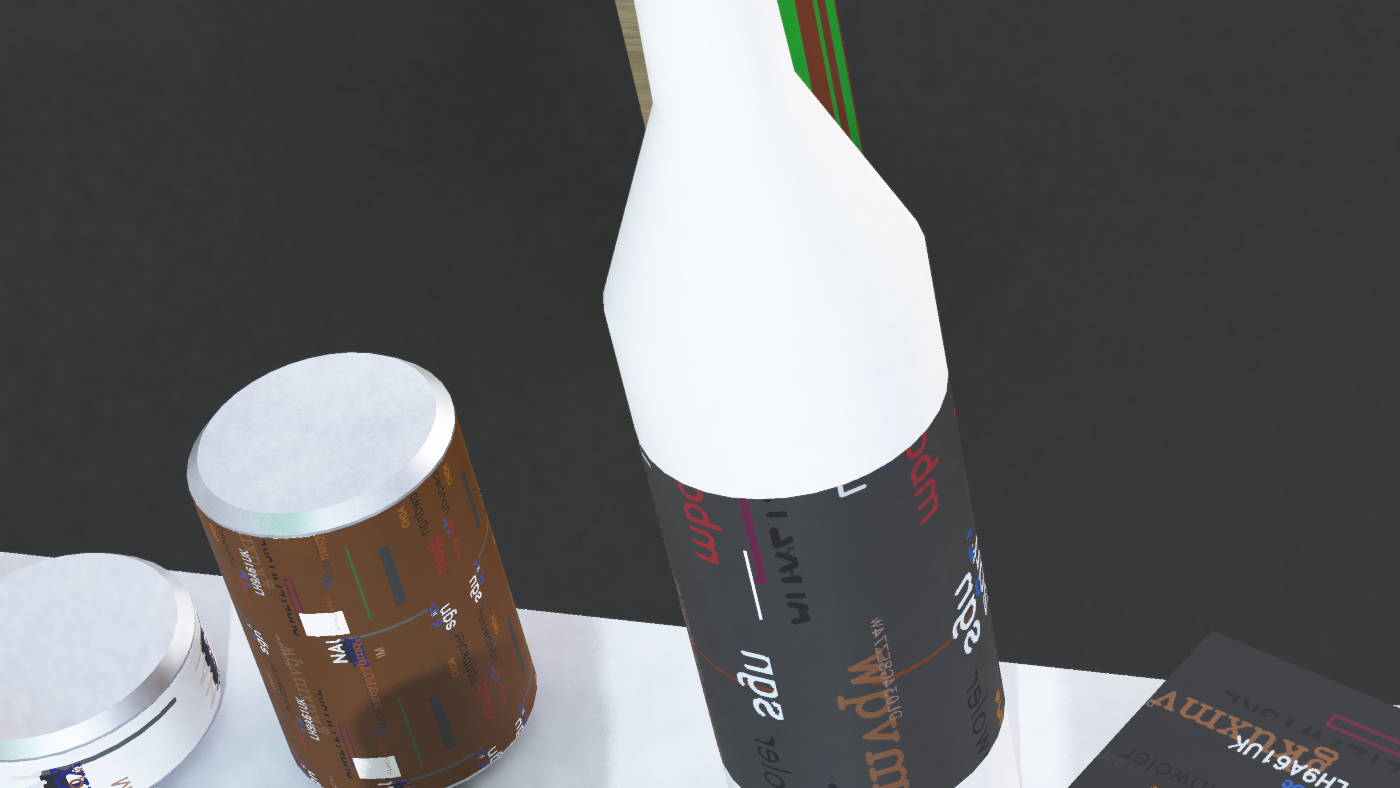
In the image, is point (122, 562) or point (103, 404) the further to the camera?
point (103, 404)

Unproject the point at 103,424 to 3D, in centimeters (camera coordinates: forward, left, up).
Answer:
(236.0, 46.5, -2.4)

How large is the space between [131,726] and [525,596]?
125.8 centimetres

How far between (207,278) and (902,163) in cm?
57.7

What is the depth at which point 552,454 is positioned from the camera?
2.228m

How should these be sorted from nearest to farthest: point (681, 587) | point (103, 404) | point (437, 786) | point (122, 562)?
point (681, 587) → point (437, 786) → point (122, 562) → point (103, 404)

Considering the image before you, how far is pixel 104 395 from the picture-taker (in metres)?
2.389

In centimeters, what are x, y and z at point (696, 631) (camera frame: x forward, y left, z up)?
(74.6, 0.1, -5.9)

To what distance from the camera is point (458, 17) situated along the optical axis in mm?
2735

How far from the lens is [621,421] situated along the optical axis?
7.359 ft

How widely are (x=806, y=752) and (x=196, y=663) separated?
216 millimetres

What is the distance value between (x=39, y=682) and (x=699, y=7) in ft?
1.117

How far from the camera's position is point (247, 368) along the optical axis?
93.76 inches

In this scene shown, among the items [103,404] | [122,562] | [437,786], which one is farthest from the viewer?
[103,404]

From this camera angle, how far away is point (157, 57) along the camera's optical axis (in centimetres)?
278.0

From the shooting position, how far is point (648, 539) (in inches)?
84.06

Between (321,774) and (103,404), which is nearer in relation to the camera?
(321,774)

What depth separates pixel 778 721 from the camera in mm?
744

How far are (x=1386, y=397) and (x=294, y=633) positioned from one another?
1.423 m

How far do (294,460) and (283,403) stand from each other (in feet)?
0.085

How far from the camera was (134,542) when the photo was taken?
224.0cm

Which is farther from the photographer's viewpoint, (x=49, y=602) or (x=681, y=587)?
(x=49, y=602)

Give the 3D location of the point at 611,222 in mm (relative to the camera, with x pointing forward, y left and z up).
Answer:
(2443, 71, 138)
